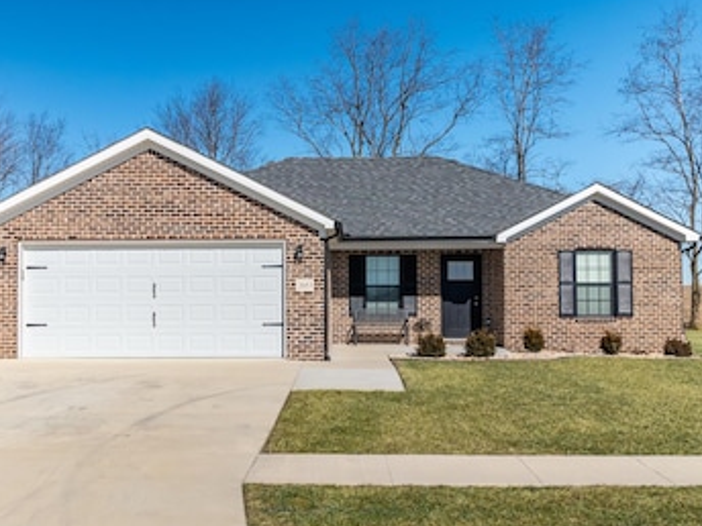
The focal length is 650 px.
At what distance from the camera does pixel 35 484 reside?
5.50 metres

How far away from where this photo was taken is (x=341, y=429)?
754cm

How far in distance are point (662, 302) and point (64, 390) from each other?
13.8m

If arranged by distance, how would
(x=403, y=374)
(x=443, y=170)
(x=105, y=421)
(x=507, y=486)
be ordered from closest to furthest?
(x=507, y=486)
(x=105, y=421)
(x=403, y=374)
(x=443, y=170)

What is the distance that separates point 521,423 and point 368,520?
3952mm

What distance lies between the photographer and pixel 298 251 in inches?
532

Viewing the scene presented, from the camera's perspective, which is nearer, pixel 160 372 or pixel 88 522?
pixel 88 522

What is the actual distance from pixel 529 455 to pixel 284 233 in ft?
26.5

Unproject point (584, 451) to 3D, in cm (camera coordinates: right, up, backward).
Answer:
(241, -195, -677)

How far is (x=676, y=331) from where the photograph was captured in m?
16.3

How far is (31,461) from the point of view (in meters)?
6.18

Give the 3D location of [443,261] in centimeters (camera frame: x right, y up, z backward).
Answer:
(246, 2, -1749)

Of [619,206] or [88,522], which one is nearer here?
[88,522]

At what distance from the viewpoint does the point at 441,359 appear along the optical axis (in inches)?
545

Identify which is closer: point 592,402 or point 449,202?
point 592,402

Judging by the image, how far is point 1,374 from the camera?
1138cm

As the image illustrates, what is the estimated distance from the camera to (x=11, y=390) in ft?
32.3

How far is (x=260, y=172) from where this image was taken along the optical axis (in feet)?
69.1

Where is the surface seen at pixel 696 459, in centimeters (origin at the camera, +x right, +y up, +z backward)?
(340, -195, -650)

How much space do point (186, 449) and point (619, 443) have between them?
4.64m

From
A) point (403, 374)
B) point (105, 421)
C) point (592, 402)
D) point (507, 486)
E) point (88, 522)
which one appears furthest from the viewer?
point (403, 374)

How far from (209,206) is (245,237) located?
1.00m

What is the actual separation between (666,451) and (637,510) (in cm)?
221
